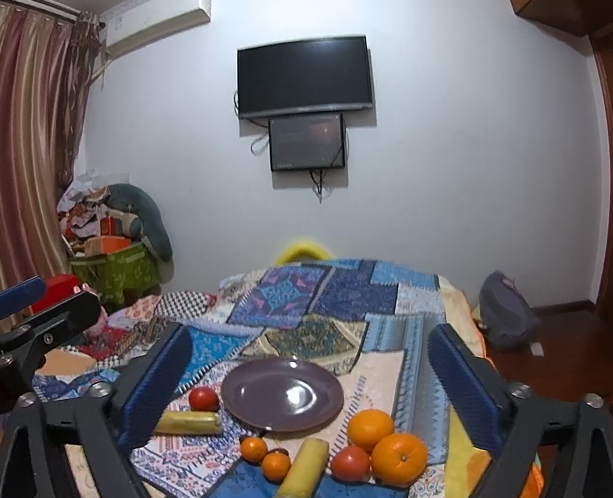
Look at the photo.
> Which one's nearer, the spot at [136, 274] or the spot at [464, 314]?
The spot at [464, 314] is the nearer one.
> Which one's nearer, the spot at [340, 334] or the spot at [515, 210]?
The spot at [340, 334] is the nearer one.
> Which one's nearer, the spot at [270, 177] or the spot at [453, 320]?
The spot at [453, 320] is the nearer one.
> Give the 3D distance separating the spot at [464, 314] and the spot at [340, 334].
Around 372mm.
